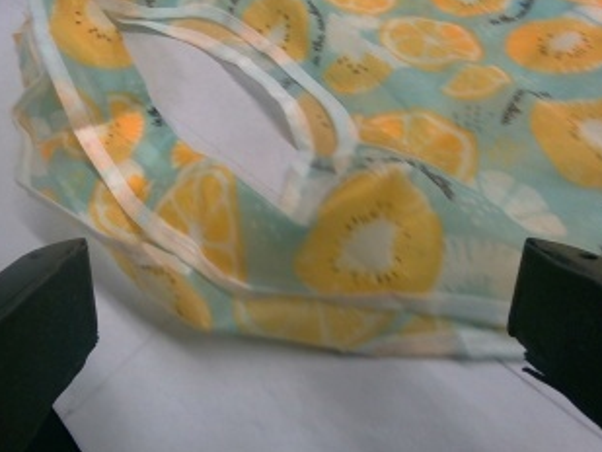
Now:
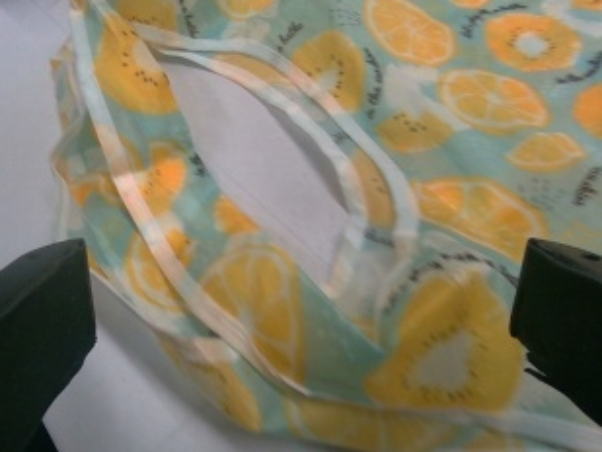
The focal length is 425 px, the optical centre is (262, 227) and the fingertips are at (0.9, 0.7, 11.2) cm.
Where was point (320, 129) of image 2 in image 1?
[269, 77]
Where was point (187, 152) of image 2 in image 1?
[145, 105]
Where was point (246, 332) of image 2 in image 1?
[196, 245]
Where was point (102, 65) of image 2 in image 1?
[56, 24]
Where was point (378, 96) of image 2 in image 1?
[322, 43]
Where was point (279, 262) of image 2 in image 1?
[220, 176]
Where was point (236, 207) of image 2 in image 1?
[191, 149]
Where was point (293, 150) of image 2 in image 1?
[245, 100]
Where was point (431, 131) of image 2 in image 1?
[372, 71]
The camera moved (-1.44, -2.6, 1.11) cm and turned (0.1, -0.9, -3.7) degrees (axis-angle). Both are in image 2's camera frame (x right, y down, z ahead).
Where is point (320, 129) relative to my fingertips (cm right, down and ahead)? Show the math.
Match in image 1: (269, 77)
Lens distortion: small
Without the rotation = (269, 77) rotated by (-0.1, 0.9, 3.7) degrees = (285, 79)
Parallax in y = 79 - 129 = -50 px
Pixels from centre = 79 - 227 = -148 px
Depth = (focal length * move down - pixels from centre * move ahead) / parallax = (425 * (-2.6) - (-148) * 1.11) / (-50) = (-1105 - (-164.28)) / (-50) = -940.72 / (-50) = 18.8 cm
Right of the camera = (x - centre x) * depth / focal length = (320 - 262) * 18.8 / 425 = 2.6 cm
Down from the camera = (y - centre y) * depth / focal length = (129 - 227) * 18.8 / 425 = -4.3 cm
Offset = (right, down, depth) - fingertips = (2.6, -4.3, 18.8) - (0.9, 0.7, 11.2) = (1.7, -5.0, 7.6) cm
Between the fingers? no
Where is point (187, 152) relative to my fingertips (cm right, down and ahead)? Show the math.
Match in image 1: (145, 105)
Lens distortion: small
Without the rotation = (145, 105) rotated by (-0.1, 0.9, 3.7) degrees = (160, 99)
Parallax in y = 99 - 152 = -53 px
Pixels from centre = 99 - 227 = -128 px
Depth = (focal length * move down - pixels from centre * move ahead) / parallax = (425 * (-2.6) - (-128) * 1.11) / (-53) = (-1105 - (-142.08)) / (-53) = -962.92 / (-53) = 18.2 cm
Right of the camera = (x - centre x) * depth / focal length = (187 - 262) * 18.2 / 425 = -3.2 cm
Down from the camera = (y - centre y) * depth / focal length = (152 - 227) * 18.2 / 425 = -3.2 cm
Offset = (right, down, depth) - fingertips = (-3.2, -3.2, 18.2) - (0.9, 0.7, 11.2) = (-4.1, -3.9, 7.0) cm
Between the fingers? no
